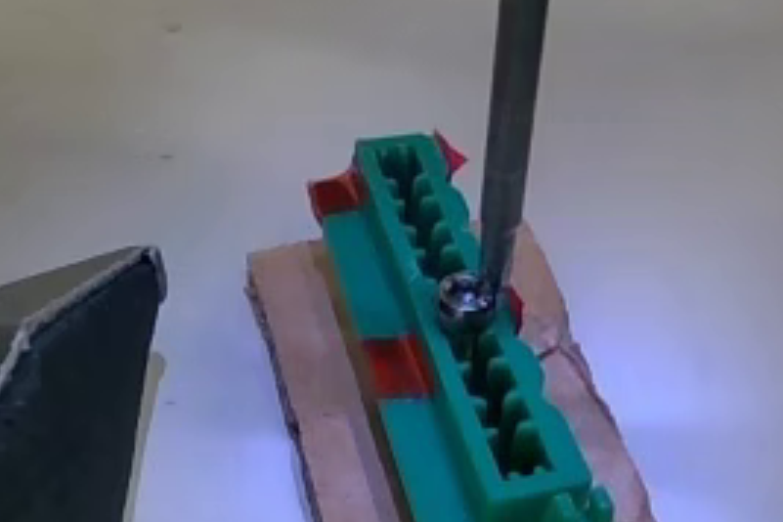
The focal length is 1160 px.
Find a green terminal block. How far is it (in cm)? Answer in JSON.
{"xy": [505, 497], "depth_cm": 8.8}
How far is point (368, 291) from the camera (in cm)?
10.7
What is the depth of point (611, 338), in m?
0.118
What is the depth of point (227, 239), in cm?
12.8
